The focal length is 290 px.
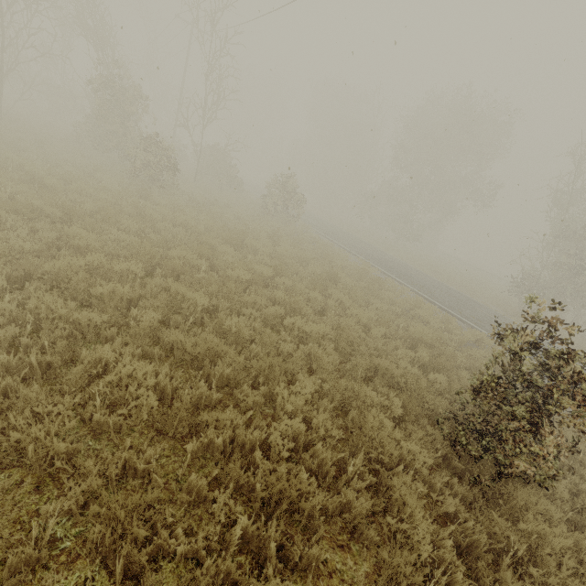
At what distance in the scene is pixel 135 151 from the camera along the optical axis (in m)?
14.6

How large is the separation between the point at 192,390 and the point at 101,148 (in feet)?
60.3

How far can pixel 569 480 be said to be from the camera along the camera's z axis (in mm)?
5418

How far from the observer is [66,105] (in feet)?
86.5

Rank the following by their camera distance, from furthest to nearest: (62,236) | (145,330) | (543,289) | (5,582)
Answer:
(543,289) → (62,236) → (145,330) → (5,582)

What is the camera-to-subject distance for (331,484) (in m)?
3.92

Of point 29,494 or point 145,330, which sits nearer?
point 29,494

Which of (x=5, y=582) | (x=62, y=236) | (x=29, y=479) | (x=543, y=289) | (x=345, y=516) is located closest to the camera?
(x=5, y=582)

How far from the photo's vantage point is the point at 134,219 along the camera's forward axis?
9.14 m

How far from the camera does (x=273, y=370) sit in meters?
5.16

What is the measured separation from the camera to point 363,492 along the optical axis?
3.74 metres

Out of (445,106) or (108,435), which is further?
(445,106)

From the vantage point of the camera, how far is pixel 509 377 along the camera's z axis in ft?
14.4

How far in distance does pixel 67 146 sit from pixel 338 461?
796 inches

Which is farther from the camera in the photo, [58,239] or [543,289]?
[543,289]

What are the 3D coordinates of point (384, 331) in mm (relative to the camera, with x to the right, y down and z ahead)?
(2577, 1101, 8289)

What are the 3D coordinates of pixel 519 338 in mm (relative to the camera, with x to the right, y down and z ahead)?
(2902, 580, 3752)

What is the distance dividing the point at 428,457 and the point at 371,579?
2121mm

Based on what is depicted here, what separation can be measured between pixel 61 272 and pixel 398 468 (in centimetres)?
644

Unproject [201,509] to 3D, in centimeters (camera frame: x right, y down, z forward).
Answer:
(-97, 230, 311)

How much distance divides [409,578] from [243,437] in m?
2.18

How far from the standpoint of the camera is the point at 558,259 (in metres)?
19.5
